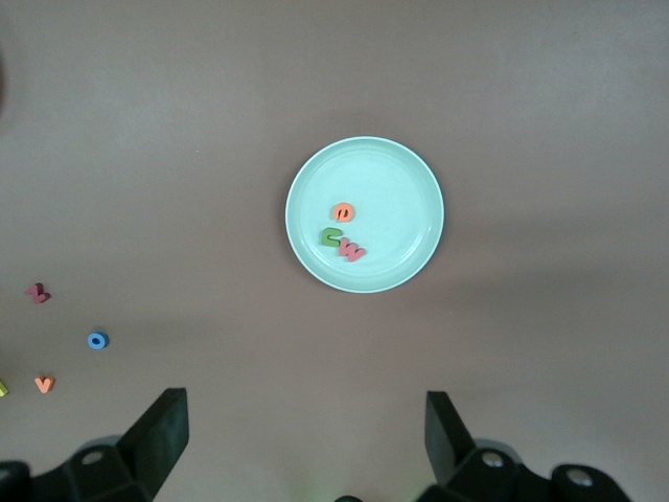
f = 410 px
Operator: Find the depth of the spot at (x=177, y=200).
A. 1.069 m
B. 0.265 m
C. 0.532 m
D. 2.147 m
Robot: C
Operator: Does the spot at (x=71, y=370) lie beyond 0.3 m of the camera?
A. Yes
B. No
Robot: A
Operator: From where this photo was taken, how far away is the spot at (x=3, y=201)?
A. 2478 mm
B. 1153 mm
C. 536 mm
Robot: C
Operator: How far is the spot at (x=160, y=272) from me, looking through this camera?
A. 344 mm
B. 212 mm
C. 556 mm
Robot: C
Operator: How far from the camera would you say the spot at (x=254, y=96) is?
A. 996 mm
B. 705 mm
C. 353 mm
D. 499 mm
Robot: D
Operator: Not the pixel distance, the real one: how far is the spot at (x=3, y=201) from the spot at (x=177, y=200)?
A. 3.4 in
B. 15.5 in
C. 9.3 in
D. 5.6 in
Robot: C
